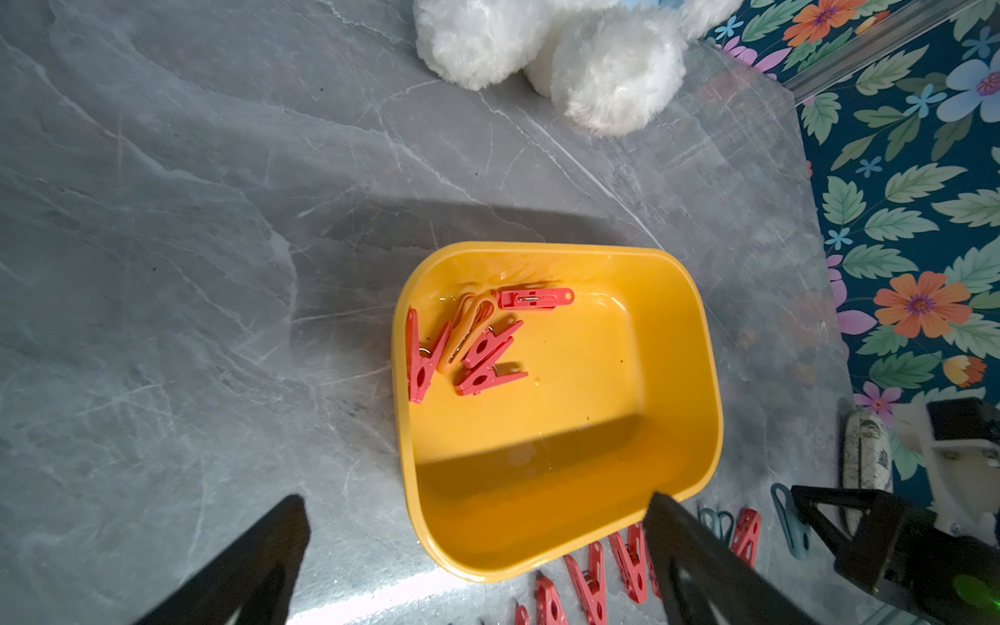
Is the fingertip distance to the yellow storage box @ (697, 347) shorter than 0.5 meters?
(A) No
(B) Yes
(B) Yes
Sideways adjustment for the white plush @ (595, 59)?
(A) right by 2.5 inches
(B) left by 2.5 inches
(A) right by 2.5 inches
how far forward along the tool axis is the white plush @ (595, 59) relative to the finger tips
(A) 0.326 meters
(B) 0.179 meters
(B) 0.179 meters
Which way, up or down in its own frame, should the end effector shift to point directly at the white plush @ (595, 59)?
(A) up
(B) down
(A) up
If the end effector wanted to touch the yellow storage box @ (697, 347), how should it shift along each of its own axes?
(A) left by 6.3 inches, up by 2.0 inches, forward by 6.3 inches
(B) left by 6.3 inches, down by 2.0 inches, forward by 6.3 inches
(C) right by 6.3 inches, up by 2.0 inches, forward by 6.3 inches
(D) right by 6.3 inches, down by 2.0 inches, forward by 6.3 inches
(D) right by 6.3 inches, down by 2.0 inches, forward by 6.3 inches
